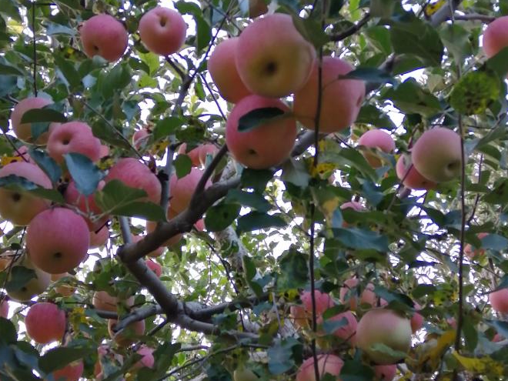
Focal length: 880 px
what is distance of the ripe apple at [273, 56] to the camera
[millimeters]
Around 840 millimetres.
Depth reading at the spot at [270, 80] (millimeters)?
Around 848 millimetres.
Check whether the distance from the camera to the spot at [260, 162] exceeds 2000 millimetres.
No.
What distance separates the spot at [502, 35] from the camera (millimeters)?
Around 1045 millimetres.
